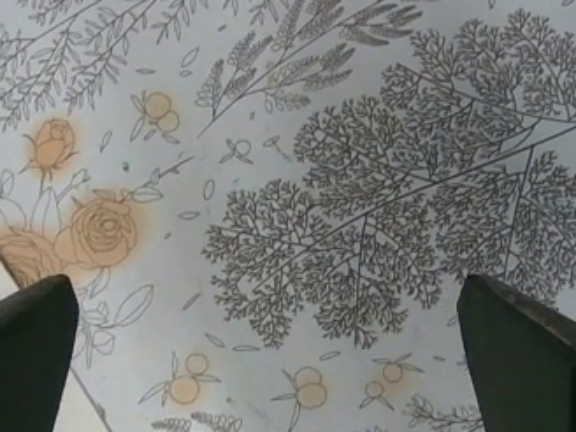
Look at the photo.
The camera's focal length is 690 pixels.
**Question:** Check whether the distance from the camera to the spot at (187, 122) is below 13 cm.
**Answer:** No

**Question:** Is it the spot at (569, 21) or the spot at (568, 387) that's closer to the camera?
**Answer:** The spot at (568, 387)

**Question:** Give me the range from the camera to the spot at (316, 316). (Unit: cm) Roughly is fine.
**Answer:** Approximately 25 cm

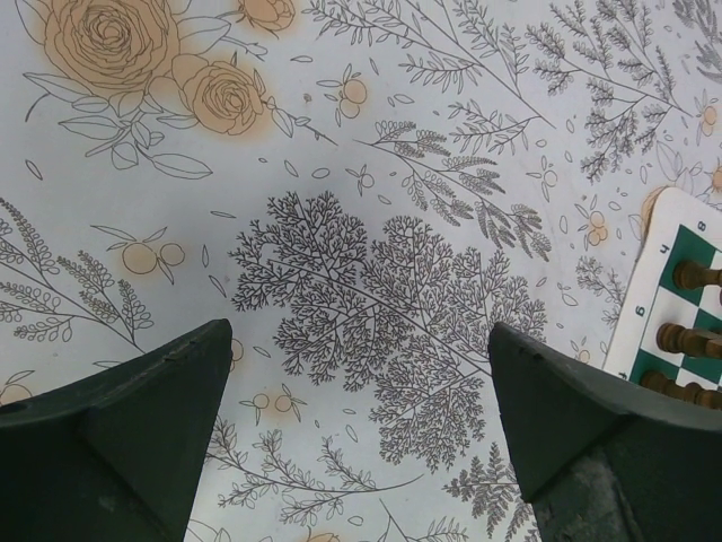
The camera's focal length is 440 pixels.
**Question:** Check whether the distance from the camera to the spot at (186, 402) is below 5 cm.
**Answer:** No

**Question:** Is it the spot at (615, 43) or the spot at (311, 335) that's closer to the camera?
**Answer:** The spot at (311, 335)

**Question:** Give me the range from the camera to the spot at (456, 356). (Unit: cm) Roughly is fine.
**Answer:** Approximately 20 cm

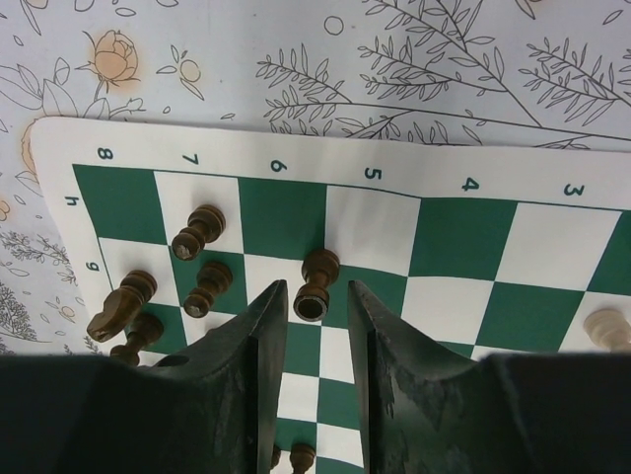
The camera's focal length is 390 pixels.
**Question:** Check whether the distance from the camera to the spot at (521, 323) is below 10 cm.
**Answer:** No

**Question:** Is it the spot at (455, 295) or the spot at (282, 130) that's closer to the camera?
**Answer:** The spot at (282, 130)

**Question:** Give me the range from the camera to the spot at (322, 215). (Unit: cm) Roughly is fine.
**Answer:** Approximately 16 cm

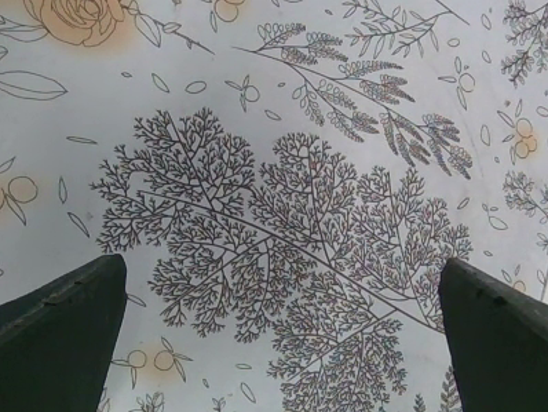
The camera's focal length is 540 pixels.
**Question:** Check whether the distance from the camera to the spot at (525, 35) is below 42 cm.
**Answer:** Yes

**Question:** Is it the spot at (534, 14) or the spot at (313, 86) that's closer to the camera?
**Answer:** The spot at (313, 86)

**Question:** Give me the range from the camera to the spot at (289, 356). (Unit: cm) Roughly is fine.
**Answer:** Approximately 20 cm

